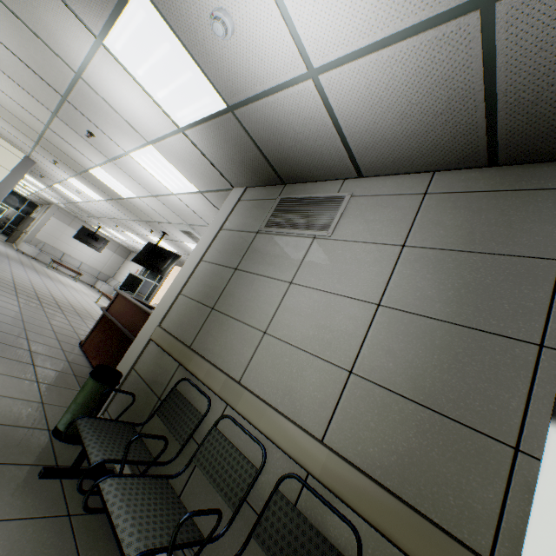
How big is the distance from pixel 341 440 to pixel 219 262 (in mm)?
2265

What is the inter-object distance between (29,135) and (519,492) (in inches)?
378

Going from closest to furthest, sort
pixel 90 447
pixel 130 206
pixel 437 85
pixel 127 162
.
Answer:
1. pixel 437 85
2. pixel 90 447
3. pixel 127 162
4. pixel 130 206

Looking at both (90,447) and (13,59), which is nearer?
(90,447)

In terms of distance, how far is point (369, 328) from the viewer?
1.84 metres

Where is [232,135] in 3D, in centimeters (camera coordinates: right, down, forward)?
(-49, -152, 297)

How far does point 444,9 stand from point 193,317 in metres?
2.95

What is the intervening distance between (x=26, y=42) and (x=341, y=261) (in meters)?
4.46

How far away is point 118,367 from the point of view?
3283 mm

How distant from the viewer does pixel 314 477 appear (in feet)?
5.03

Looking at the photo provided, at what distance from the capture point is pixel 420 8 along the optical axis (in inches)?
54.5

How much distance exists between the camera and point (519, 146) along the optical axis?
68.0 inches

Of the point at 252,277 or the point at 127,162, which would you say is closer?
the point at 252,277

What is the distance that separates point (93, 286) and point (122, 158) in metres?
16.7

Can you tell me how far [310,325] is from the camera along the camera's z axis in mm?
2113

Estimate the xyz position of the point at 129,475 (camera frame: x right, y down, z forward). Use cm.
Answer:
(-89, 119, 167)

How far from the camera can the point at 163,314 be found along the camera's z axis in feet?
10.9

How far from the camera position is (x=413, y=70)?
164 centimetres

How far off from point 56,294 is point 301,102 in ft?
33.3

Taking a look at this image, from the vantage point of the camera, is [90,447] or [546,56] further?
[90,447]

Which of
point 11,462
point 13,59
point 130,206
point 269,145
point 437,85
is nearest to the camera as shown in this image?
point 437,85

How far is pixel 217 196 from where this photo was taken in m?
4.52

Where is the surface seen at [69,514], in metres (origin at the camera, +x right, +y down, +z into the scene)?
(-1.35, 1.53, 1.80)
